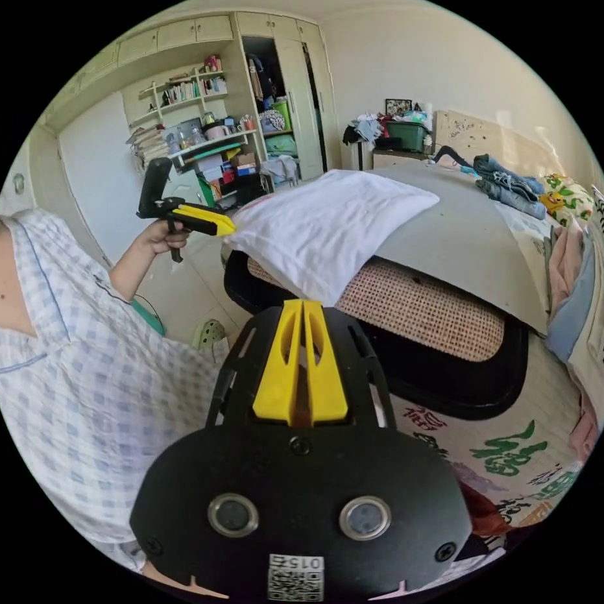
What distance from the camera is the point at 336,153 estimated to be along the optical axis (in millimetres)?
2079

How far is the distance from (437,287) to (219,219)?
0.952 ft

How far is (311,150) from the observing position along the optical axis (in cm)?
189.0

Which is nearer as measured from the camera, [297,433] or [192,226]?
[297,433]

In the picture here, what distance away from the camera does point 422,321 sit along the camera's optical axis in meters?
0.14

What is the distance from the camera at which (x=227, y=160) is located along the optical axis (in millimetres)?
1660

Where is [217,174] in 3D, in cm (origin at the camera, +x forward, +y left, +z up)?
(164.4, 96.2, 144.4)

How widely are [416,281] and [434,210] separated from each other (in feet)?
0.67

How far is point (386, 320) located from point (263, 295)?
0.16 m

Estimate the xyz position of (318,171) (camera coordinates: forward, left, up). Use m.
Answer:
(2.156, -0.233, 1.812)

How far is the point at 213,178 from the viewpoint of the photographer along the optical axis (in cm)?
163.4

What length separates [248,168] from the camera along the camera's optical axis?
162.2 cm

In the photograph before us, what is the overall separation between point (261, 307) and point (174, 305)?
1096 millimetres

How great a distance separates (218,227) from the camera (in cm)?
24.1

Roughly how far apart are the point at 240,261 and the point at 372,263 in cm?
22.2

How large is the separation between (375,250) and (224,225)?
0.21 meters

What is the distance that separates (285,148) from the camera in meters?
1.74

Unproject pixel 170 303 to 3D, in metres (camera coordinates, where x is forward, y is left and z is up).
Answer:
(1.031, 0.876, -0.008)

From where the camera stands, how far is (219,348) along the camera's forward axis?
0.43 meters
